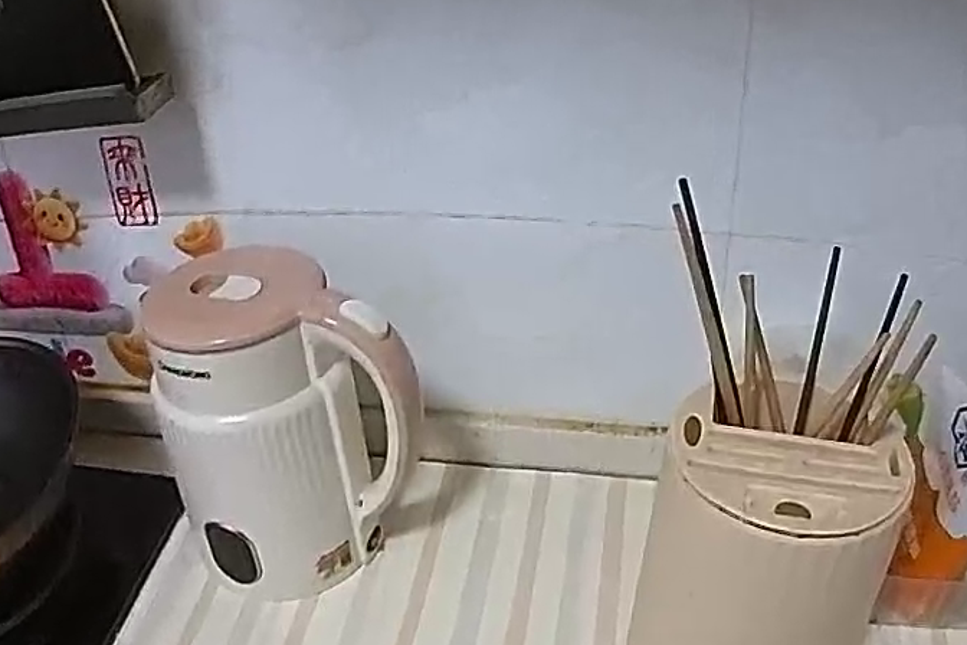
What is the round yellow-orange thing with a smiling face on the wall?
A cartoon sun decoration
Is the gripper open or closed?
Can't tell; no gripper is visible
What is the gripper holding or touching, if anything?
Nothing visible; the gripper isn't in view
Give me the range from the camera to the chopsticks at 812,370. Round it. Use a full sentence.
By my estimate, the chopsticks at 812,370 are 0.51 meters from the camera.
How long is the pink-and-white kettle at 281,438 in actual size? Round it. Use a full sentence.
The object referred to as the pink-and-white kettle at 281,438 is roughly 0.26 meters long.
